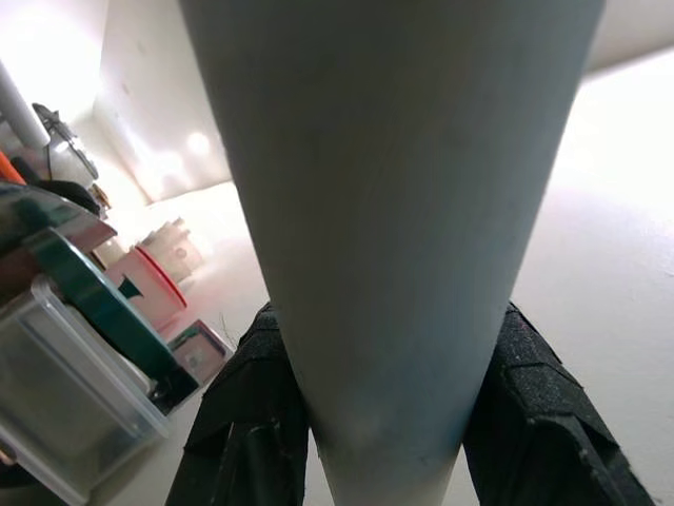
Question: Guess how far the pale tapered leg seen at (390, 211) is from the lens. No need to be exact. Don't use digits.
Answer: fifty-two millimetres

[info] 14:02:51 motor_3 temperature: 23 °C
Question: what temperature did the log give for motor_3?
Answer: 23 °C

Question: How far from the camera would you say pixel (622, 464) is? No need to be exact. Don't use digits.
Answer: fifty-four millimetres

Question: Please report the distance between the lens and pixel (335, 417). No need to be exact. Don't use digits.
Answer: sixty-six millimetres

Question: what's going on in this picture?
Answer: a black two-fingered gripper is around a big pale grey pole-like object, with a jumble of plastic containers and other stuff off to the left.

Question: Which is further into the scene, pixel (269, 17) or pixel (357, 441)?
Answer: pixel (357, 441)

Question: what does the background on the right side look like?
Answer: a plain white surface

